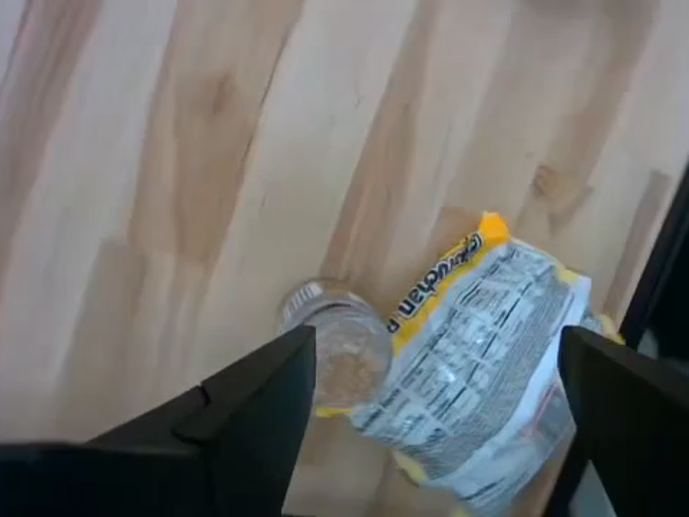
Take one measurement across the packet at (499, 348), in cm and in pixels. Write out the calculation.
Actual size ≈ 12.8 cm
Edges: (409, 476), (560, 263)
Size in pixels = sqrt((560 - 409)^2 + (476 - 263)^2) = 261 px
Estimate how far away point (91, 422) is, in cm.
19.6
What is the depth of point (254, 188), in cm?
19.9
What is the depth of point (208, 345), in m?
0.206
